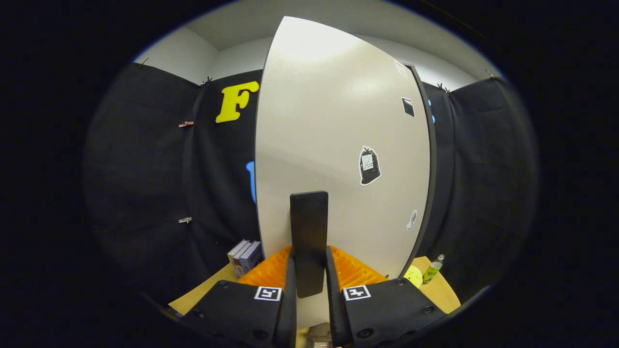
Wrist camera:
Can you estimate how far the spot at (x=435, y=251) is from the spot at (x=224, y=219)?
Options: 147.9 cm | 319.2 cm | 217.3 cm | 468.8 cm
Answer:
147.9 cm
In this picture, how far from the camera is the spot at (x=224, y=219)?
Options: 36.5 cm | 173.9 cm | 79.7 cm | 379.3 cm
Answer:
79.7 cm
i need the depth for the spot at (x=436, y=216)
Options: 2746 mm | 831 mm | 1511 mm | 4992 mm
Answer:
831 mm
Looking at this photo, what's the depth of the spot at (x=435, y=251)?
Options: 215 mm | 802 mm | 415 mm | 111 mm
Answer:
802 mm
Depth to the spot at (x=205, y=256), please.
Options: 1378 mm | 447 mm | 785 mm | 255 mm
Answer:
785 mm
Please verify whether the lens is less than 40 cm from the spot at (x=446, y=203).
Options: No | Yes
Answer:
No
